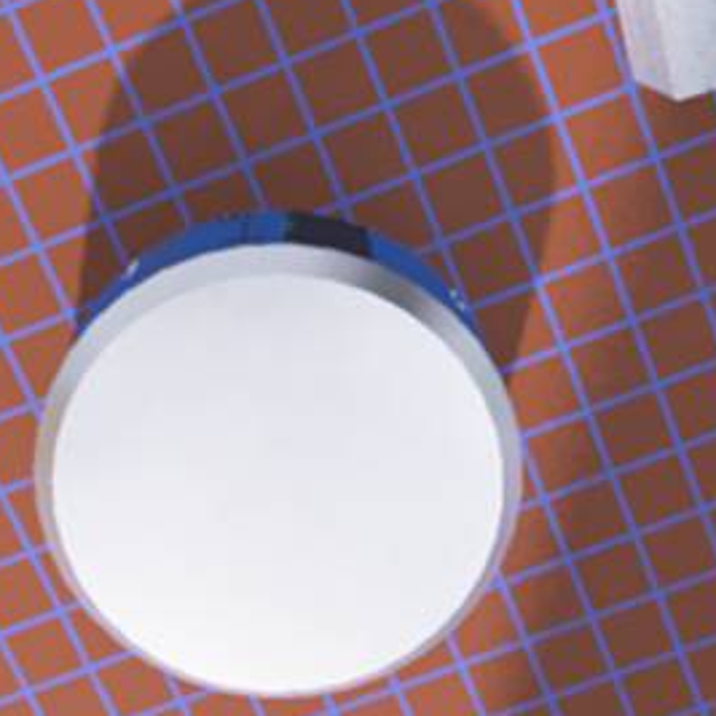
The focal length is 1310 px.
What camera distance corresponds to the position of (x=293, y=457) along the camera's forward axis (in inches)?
8.87

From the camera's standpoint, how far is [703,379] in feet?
0.86

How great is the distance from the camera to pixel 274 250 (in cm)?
21.7

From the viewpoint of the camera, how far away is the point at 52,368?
0.837 feet

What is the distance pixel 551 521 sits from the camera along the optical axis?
0.887ft

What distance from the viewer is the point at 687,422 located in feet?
0.87

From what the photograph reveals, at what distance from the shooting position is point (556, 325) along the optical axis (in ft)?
0.84
